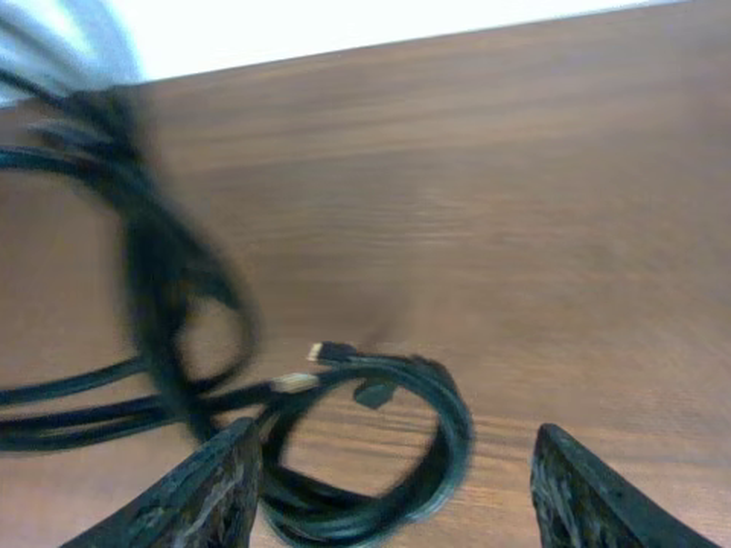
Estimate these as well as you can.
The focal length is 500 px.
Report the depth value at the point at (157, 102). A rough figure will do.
approx. 0.63 m
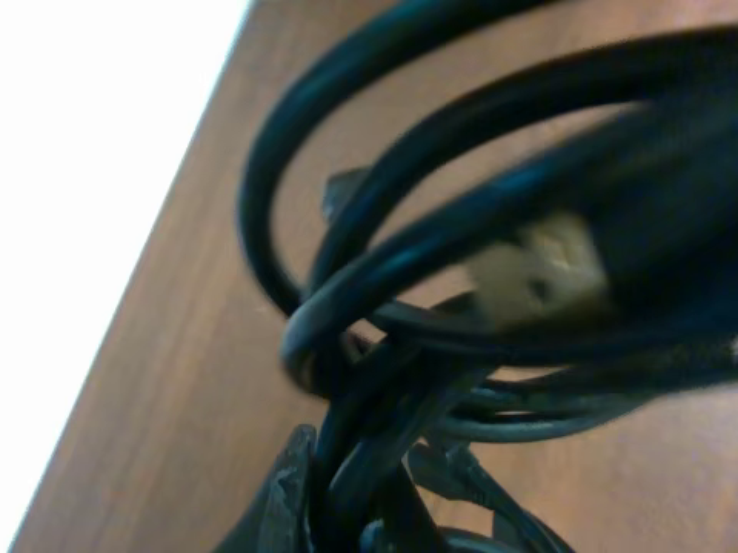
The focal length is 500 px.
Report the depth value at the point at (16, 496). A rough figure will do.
approx. 0.51 m
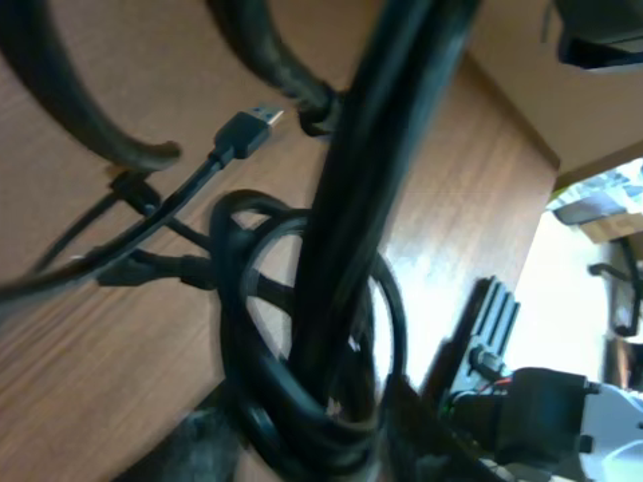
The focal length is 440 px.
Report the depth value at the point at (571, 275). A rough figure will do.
approx. 2.06 m
